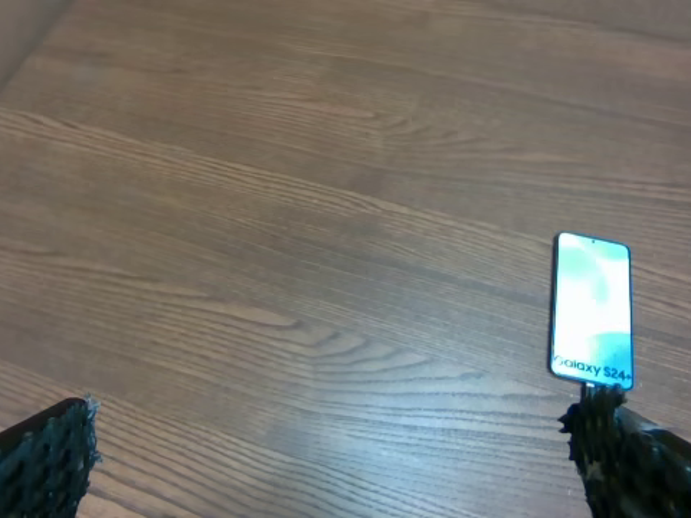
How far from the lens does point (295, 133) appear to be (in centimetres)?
56.3

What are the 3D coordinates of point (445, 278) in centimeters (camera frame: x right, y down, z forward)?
(10.2, 2.0, 49.0)

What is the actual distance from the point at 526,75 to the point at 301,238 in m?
0.379

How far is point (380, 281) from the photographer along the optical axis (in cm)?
48.4

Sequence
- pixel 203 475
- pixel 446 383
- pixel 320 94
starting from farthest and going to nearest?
pixel 320 94
pixel 446 383
pixel 203 475

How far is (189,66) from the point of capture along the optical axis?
1.981 ft

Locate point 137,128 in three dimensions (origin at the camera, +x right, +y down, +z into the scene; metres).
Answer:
(-0.253, -0.159, 0.555)

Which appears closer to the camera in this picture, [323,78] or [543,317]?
[543,317]

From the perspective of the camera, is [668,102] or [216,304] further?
[668,102]

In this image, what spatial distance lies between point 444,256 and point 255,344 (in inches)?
8.45

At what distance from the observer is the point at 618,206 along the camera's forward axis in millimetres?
540

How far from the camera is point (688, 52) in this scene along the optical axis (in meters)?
0.657

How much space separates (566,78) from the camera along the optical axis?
62.5cm

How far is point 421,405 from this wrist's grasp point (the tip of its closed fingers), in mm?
360

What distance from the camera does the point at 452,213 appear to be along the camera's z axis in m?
0.524

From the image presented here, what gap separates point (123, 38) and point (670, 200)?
2.358ft

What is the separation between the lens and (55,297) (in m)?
0.455

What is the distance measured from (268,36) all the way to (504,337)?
1.616ft

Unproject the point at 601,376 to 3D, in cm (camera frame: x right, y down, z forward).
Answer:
(23.9, 11.0, 44.8)

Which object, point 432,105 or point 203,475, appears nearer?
point 203,475

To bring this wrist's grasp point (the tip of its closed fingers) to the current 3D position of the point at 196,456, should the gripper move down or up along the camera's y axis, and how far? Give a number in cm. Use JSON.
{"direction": "down", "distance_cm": 13.9}

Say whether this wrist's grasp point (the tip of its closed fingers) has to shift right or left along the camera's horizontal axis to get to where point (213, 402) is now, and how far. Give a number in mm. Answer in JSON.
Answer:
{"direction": "left", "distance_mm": 115}

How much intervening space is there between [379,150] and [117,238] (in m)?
0.311

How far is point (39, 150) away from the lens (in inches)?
21.00

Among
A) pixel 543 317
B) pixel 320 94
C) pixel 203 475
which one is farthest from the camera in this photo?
pixel 320 94

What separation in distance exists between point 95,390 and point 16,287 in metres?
0.146

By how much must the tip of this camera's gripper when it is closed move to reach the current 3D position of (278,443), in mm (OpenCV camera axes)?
(-54, 130, 315)
